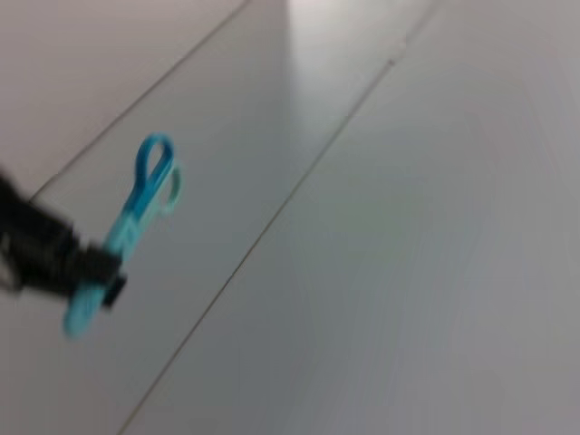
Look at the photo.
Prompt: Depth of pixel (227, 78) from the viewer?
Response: Somewhere near 0.922 m.

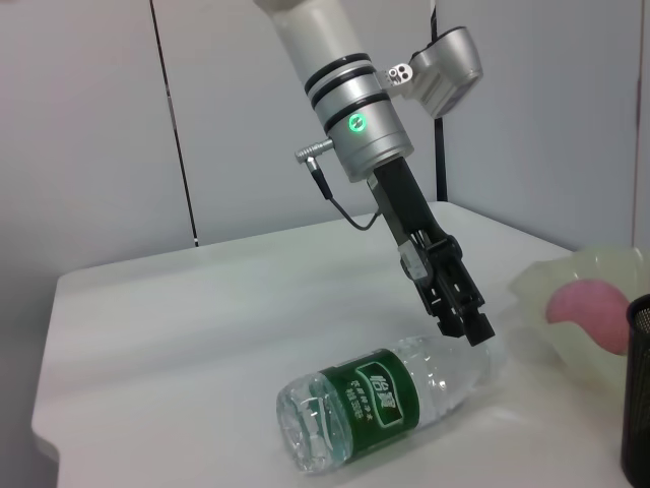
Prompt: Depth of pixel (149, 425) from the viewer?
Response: Somewhere near 0.485 m.

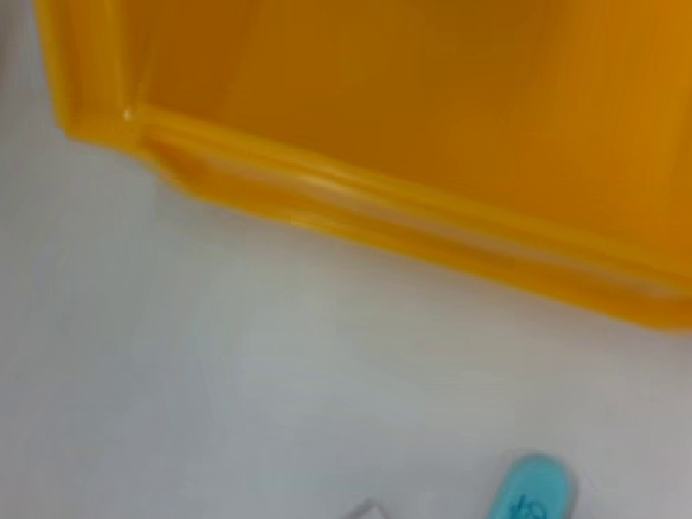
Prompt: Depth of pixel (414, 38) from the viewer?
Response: Somewhere near 0.210 m.

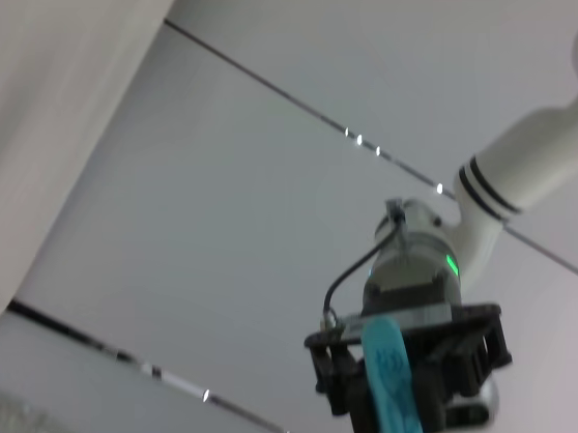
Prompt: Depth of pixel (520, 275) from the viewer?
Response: Somewhere near 0.829 m.

